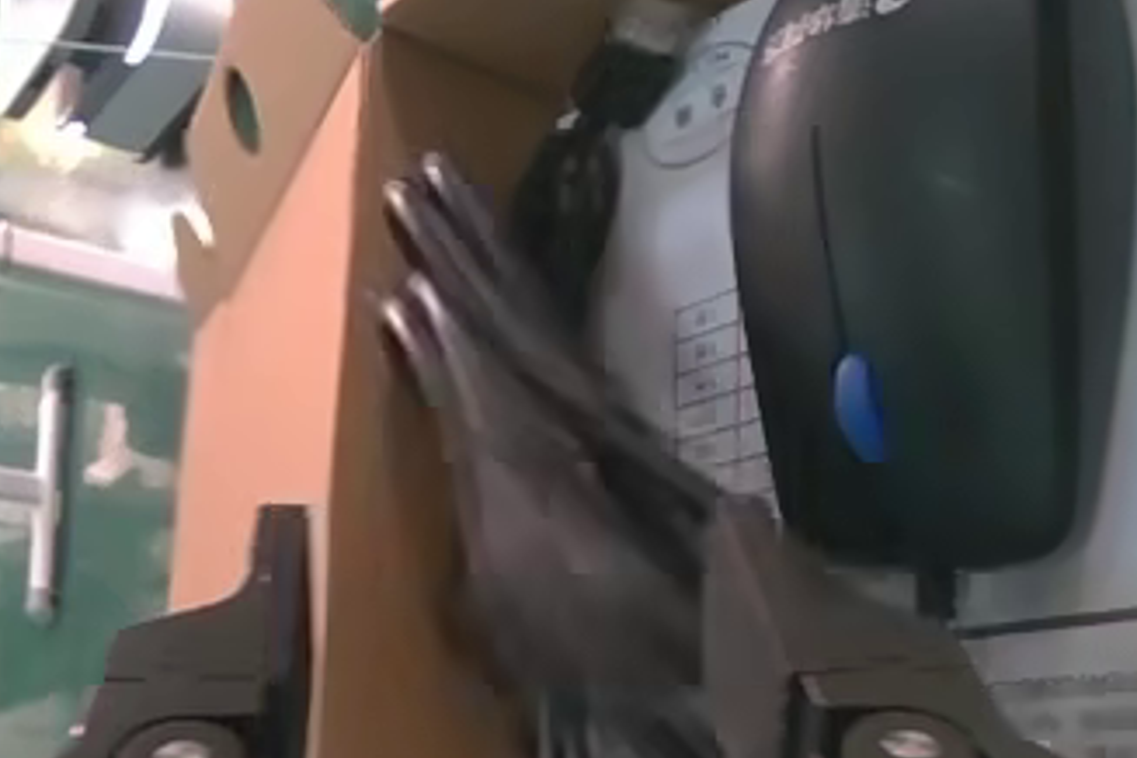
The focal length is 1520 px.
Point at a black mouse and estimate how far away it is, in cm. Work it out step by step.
Location: (916, 179)
Opposite edges: (731, 215), (1090, 215)
Span in pixels = 1090 − 731 = 359 px
Physical span ≈ 5.2 cm
Distance = focal length × physical span / span in pixels = 1520 × 5.2 / 359 = 22.0 cm
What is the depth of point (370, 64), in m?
0.317
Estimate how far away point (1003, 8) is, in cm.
20.3
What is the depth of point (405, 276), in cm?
29.9
